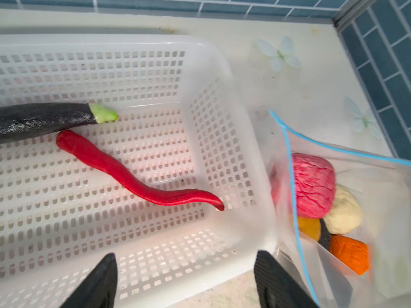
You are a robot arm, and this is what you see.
up-down alignment to the white basket @ (60, 39), tool frame = up 8.3 cm
gripper approach offset of the white basket @ (60, 39) = 18.6 cm
the white basket @ (60, 39) left/right from fingers = left 13.3 cm
the black eggplant @ (29, 122) side-to-side offset from the fingertips = left 19.2 cm
